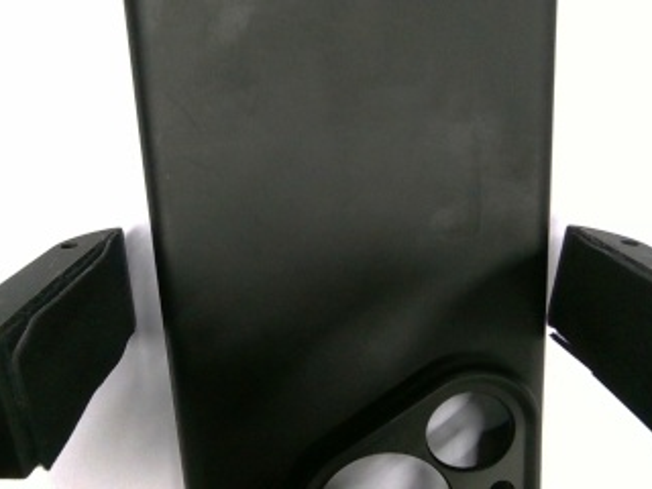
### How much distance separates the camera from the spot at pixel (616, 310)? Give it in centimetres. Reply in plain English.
Along the camera's viewing axis, the spot at pixel (616, 310) is 7.4 cm out.

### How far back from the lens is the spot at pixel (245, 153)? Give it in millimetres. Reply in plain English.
From where the picture was taken, the spot at pixel (245, 153) is about 75 mm away.

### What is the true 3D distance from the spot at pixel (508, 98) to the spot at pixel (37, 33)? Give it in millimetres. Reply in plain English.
From the spot at pixel (508, 98) to the spot at pixel (37, 33) it is 90 mm.

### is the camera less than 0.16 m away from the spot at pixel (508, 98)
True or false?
true

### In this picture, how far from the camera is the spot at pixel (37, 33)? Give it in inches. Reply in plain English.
The spot at pixel (37, 33) sits 3.4 in from the camera.

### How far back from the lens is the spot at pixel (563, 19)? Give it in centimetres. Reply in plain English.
The spot at pixel (563, 19) is at a depth of 9.1 cm.

